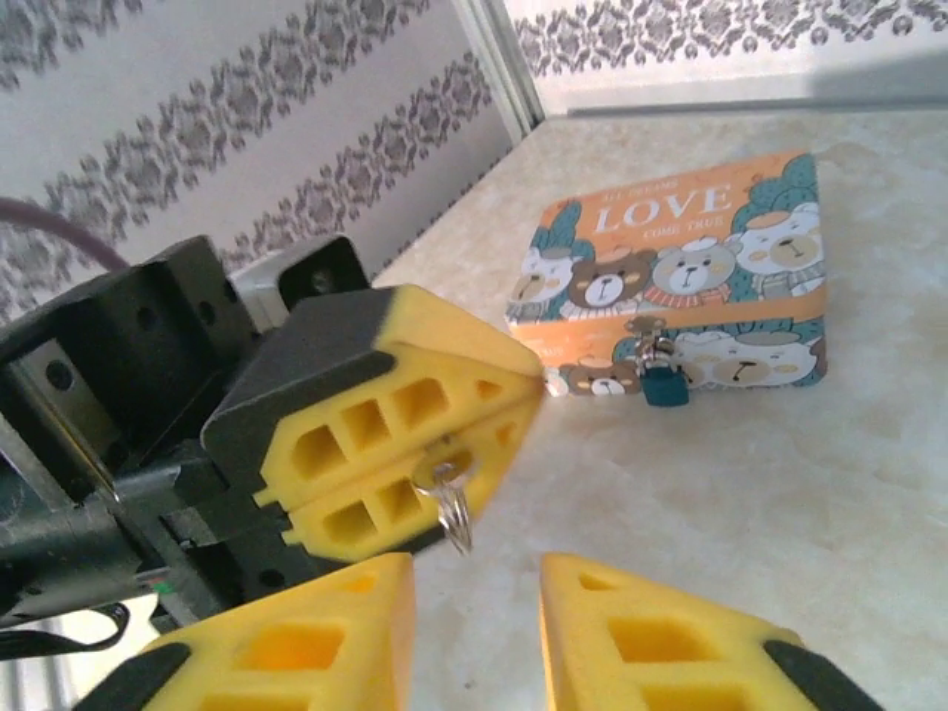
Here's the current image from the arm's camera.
### From the camera's viewpoint, on which side of the key at 442,482 is the padlock at 661,382 located: left or right?
right

### For someone standing across from the camera and looking straight back at it, is the padlock at 661,382 to the left or right of the key at 442,482?
left

### With columns numbered from the left edge, is the column shift that would bring the LOVE tin at 696,254 to the centre positive or negative?
negative

### Would the key at 442,482 need a longer hook than the padlock at 661,382 to pull it in to the camera?
no

